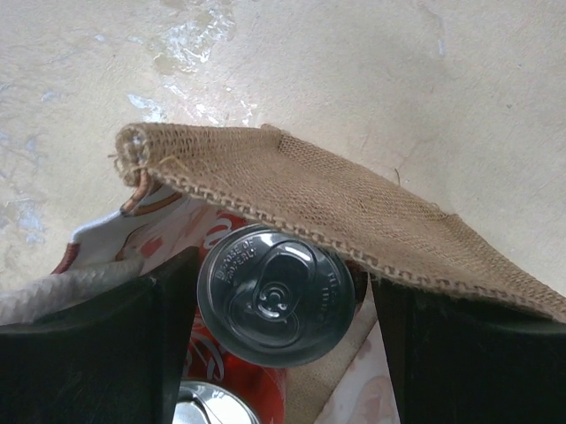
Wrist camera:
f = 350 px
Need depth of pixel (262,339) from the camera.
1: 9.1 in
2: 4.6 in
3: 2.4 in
2
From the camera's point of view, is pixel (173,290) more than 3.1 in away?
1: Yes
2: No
1
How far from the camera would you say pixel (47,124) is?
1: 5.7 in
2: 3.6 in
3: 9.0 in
3
